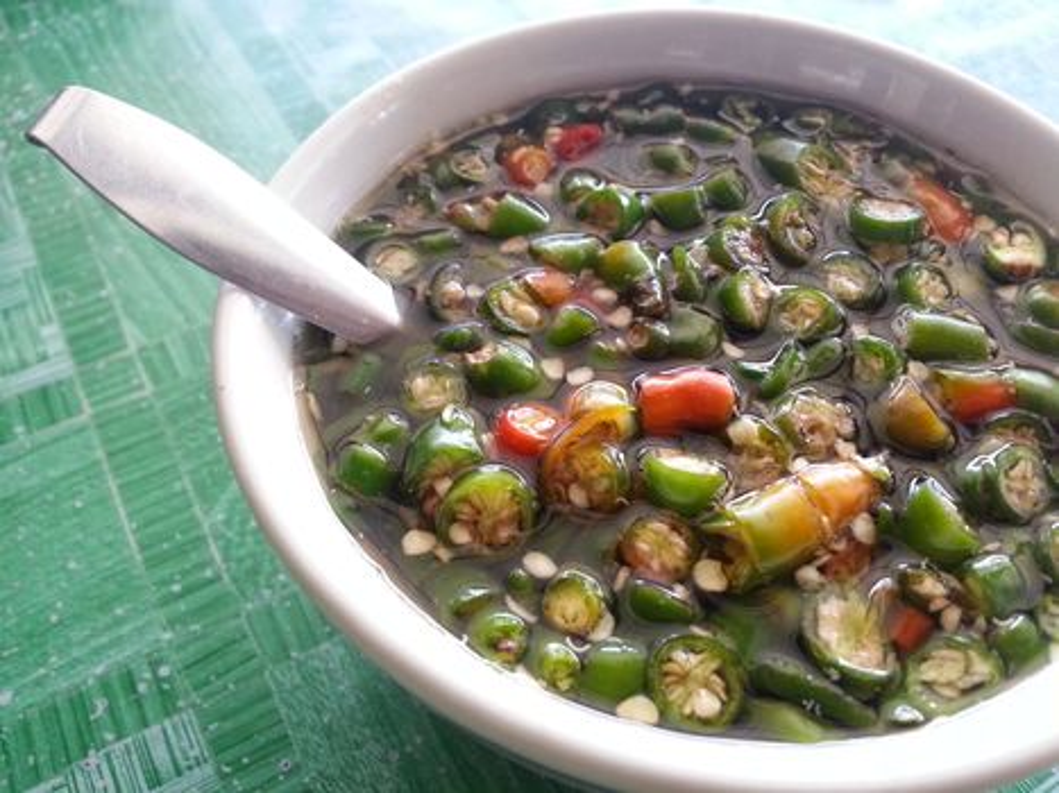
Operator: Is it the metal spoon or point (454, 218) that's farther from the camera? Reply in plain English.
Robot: It's point (454, 218).
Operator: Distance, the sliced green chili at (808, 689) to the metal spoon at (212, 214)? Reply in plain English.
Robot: It comes to 4.0 inches.
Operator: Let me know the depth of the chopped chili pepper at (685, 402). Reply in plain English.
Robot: Roughly 9.4 inches.
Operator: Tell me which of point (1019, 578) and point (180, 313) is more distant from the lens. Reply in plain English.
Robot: It would be point (180, 313).
